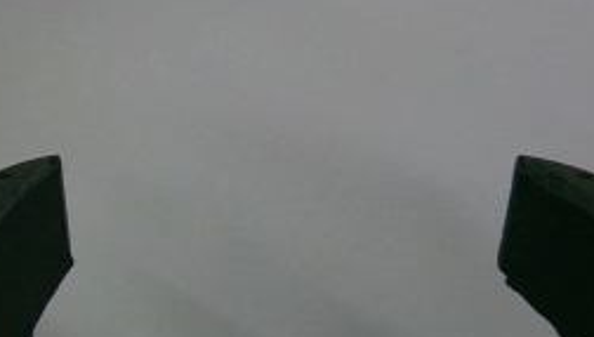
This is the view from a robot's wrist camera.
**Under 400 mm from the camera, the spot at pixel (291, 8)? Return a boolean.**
true

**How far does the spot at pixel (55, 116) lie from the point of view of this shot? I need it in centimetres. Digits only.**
16.2

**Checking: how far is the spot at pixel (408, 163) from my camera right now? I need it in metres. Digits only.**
0.168

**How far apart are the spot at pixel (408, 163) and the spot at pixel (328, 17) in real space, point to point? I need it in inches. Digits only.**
3.2

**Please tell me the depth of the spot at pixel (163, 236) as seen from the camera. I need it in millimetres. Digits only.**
139

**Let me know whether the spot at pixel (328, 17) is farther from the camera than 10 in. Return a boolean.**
false

